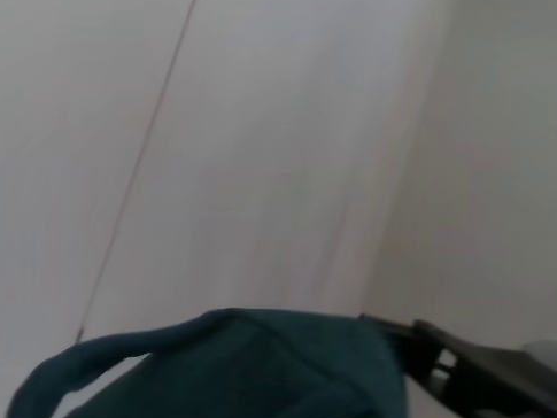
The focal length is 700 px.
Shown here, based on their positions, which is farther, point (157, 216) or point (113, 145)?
point (157, 216)

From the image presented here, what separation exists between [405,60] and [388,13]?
0.203 meters

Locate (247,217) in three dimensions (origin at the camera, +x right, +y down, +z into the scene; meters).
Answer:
(-0.037, 0.010, 0.839)

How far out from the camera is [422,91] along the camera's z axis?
5.097ft

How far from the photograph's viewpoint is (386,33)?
3.840ft

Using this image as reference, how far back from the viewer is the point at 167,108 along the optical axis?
0.614 metres

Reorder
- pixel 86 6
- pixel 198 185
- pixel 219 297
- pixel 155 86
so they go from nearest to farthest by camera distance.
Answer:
pixel 86 6, pixel 155 86, pixel 198 185, pixel 219 297

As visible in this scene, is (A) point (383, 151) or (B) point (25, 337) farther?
(A) point (383, 151)

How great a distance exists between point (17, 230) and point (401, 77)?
3.275 ft

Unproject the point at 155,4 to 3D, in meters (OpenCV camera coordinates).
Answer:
(-0.097, -0.163, 0.561)

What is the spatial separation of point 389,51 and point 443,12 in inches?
15.31

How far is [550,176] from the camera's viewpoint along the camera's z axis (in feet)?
5.018

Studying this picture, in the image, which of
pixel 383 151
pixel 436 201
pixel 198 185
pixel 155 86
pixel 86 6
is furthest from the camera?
pixel 436 201

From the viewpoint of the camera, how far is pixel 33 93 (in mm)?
464

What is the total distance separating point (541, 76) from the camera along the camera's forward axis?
5.199 ft

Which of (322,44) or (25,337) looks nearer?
(25,337)

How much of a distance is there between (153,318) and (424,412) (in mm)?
968

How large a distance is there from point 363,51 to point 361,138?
0.174 metres

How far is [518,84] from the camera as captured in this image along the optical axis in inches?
62.82

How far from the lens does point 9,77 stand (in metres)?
0.441

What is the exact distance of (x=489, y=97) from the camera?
5.276ft

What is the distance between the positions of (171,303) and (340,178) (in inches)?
19.81

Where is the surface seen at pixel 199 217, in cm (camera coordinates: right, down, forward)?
(-8.2, 0.9, 72.2)
